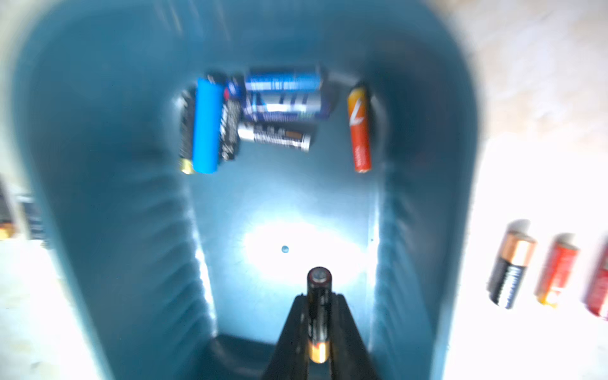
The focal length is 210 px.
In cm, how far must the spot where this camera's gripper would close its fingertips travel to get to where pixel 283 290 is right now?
7.5

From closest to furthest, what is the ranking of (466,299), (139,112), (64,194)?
1. (64,194)
2. (139,112)
3. (466,299)

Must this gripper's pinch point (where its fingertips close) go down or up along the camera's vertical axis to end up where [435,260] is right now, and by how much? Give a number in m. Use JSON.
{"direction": "up", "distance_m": 0.023}

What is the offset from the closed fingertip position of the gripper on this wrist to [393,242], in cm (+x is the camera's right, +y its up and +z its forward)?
(4.9, 1.7, 4.3)

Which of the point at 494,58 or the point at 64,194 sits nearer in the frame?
the point at 64,194

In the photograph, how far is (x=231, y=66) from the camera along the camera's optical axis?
4.65 inches

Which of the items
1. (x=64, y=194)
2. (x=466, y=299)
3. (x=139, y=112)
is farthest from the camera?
(x=466, y=299)

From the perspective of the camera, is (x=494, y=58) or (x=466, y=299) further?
(x=466, y=299)

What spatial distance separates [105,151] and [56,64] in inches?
1.43

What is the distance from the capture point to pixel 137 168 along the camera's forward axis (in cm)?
11.6

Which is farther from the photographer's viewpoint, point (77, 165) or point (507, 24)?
point (507, 24)

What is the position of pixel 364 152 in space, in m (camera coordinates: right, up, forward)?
(0.032, 0.019, 0.125)

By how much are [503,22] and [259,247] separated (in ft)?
0.62

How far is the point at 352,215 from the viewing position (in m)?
0.14

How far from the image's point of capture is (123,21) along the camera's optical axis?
71 mm

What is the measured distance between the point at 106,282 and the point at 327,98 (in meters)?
0.14

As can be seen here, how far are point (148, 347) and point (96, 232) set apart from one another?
72 mm

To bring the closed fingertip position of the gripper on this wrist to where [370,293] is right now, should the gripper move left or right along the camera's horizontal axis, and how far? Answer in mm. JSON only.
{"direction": "right", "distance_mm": 40}

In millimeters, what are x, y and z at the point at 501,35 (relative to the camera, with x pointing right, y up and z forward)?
(103, 76, 114)

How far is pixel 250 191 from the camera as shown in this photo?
0.14m

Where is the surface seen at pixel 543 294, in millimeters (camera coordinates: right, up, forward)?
(160, -69, 146)

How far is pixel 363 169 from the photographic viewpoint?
0.13m

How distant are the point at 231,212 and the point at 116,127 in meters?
0.07

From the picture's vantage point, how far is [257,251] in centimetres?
15.4

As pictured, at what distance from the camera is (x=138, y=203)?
118 millimetres

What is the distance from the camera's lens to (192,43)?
90 millimetres

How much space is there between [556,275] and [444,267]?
0.416 ft
